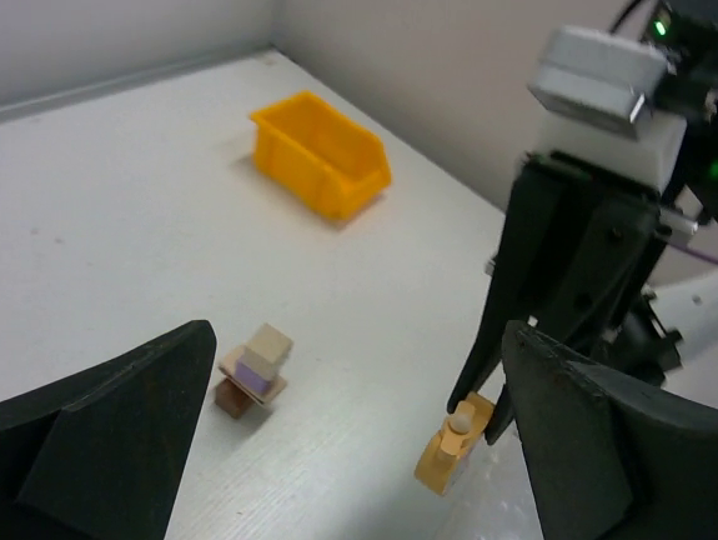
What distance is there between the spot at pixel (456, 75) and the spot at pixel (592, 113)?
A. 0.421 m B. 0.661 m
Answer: B.
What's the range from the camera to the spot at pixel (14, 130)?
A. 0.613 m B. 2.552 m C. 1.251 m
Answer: A.
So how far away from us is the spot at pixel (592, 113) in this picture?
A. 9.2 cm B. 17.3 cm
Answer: B.
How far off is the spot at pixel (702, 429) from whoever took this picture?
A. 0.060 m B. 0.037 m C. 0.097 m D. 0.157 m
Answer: A.
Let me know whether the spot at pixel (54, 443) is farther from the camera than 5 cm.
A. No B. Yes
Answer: B.
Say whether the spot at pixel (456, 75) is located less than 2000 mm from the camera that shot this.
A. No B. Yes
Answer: B.
